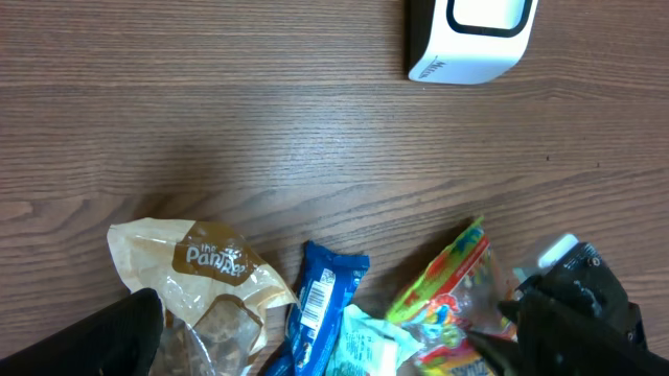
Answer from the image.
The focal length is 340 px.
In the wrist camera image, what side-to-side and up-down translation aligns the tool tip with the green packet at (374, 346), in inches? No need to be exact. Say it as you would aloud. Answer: One inch right and seven inches down
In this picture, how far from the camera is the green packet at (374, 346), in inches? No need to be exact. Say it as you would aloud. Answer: Eleven inches
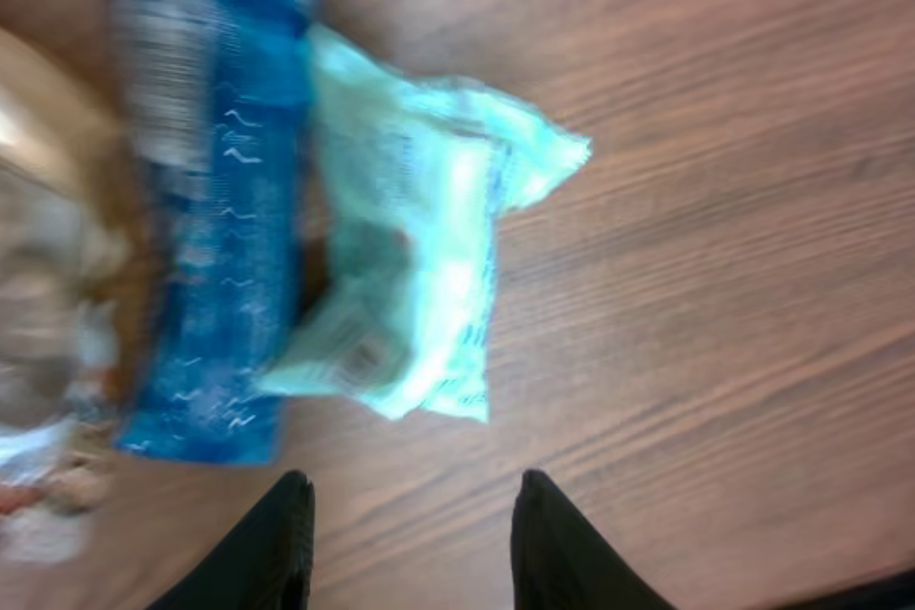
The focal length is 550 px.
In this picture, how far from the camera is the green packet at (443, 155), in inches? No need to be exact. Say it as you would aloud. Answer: Six inches
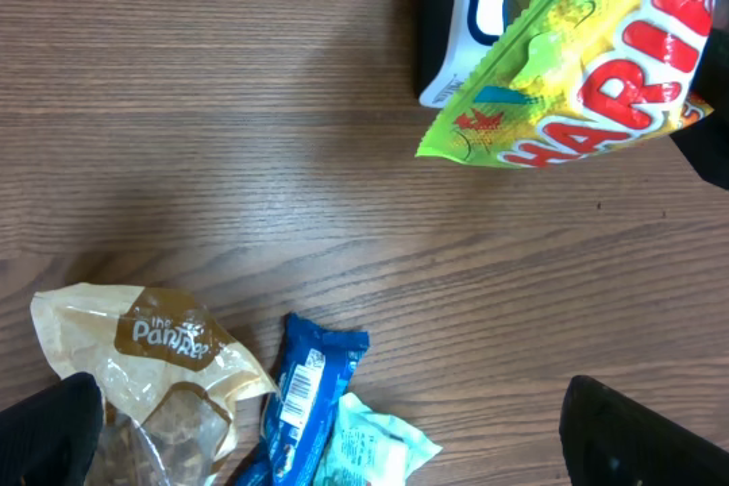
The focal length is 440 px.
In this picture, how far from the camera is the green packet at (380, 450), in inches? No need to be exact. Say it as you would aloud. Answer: Eleven inches
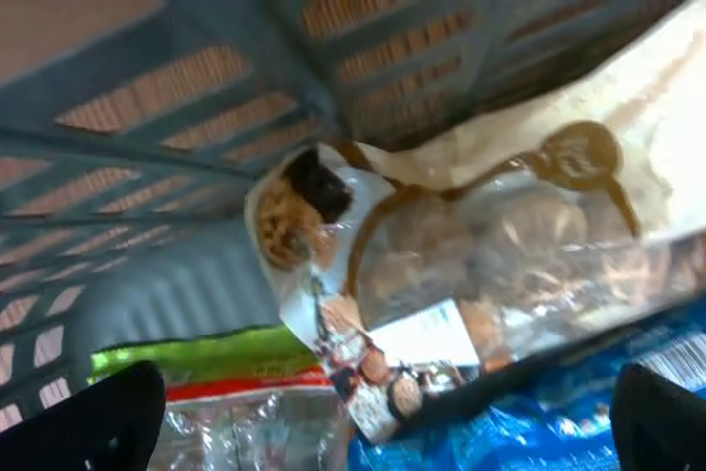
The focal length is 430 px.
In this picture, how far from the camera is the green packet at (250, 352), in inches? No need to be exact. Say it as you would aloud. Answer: Eight inches
